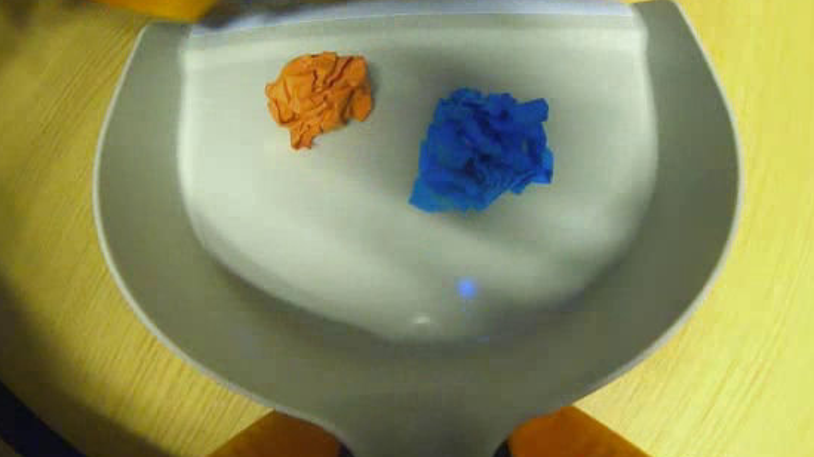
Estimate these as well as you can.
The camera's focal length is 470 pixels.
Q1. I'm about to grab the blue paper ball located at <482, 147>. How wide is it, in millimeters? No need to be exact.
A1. Approx. 48 mm

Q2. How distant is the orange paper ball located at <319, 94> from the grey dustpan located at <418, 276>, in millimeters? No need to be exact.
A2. Approx. 85 mm

